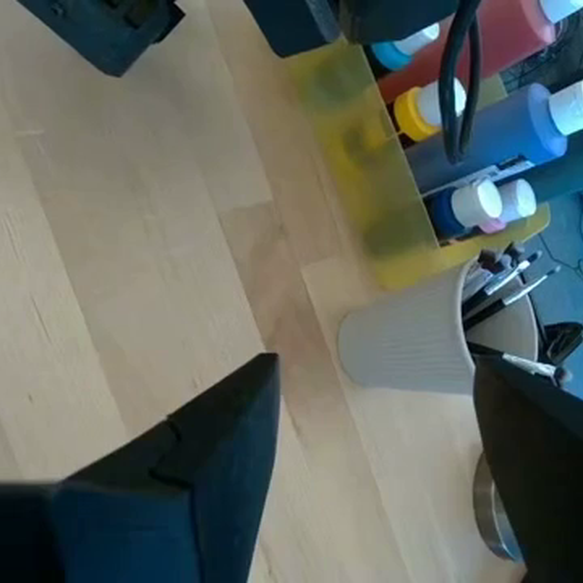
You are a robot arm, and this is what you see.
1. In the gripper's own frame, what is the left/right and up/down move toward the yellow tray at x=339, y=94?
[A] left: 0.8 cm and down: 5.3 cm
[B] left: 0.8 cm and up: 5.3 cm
[B]
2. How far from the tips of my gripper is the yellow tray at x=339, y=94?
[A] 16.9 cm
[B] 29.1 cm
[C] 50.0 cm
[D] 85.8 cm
[B]
